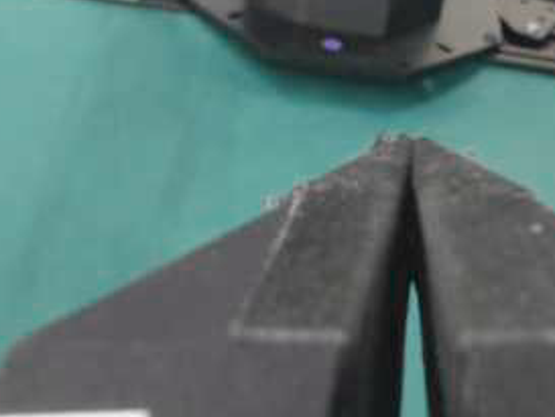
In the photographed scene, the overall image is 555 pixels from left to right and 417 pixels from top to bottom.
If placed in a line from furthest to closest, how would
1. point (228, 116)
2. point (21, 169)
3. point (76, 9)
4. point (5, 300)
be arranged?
1. point (76, 9)
2. point (228, 116)
3. point (21, 169)
4. point (5, 300)

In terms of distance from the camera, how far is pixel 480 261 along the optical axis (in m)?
0.11

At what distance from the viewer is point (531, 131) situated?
745 mm

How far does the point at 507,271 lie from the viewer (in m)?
0.10

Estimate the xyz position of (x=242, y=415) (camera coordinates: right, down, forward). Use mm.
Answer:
(-2, 12, 81)

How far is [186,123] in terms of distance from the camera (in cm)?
71.0

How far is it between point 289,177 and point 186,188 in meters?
0.05

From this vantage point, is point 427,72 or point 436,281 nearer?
point 436,281

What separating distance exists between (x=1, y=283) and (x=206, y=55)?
0.23 m

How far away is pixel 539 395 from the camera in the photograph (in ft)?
0.26

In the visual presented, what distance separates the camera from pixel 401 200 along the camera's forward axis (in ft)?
0.45

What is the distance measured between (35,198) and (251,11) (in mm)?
205

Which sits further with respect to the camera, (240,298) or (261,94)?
(261,94)

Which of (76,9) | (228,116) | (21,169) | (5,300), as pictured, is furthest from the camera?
(76,9)

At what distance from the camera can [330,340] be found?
9.1 cm

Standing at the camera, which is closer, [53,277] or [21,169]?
[53,277]

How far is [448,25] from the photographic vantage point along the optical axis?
801 mm

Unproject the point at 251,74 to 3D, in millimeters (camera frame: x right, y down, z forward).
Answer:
(-15, -77, 761)

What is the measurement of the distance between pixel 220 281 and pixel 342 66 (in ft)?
2.14

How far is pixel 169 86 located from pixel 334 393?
2.174ft

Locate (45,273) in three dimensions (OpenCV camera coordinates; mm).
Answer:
(-101, 28, 596)

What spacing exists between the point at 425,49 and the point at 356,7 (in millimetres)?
49

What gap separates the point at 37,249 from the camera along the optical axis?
61.0 centimetres
